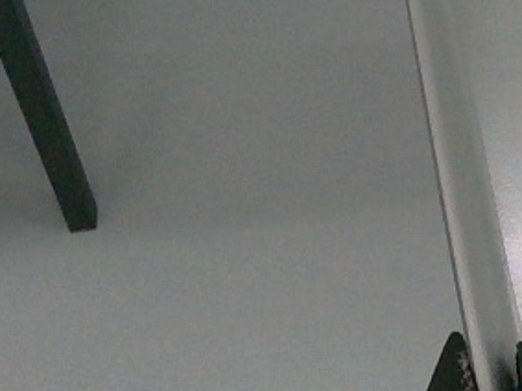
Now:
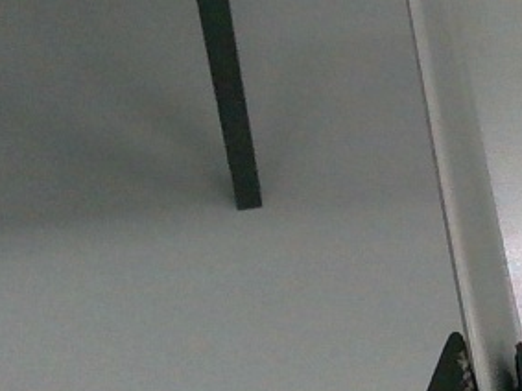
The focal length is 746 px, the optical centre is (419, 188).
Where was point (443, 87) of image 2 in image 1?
moved
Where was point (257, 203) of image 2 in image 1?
[92, 225]
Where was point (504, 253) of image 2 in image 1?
moved
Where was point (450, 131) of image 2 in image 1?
moved
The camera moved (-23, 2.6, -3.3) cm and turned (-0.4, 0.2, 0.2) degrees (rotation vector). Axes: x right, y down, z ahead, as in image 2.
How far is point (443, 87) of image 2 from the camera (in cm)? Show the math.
Same point in image 1: it moved, so can't triangulate
Depth ≈ 12.0 cm
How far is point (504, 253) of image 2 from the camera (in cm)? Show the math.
Same point in image 1: it moved, so can't triangulate
Depth ≈ 11.0 cm
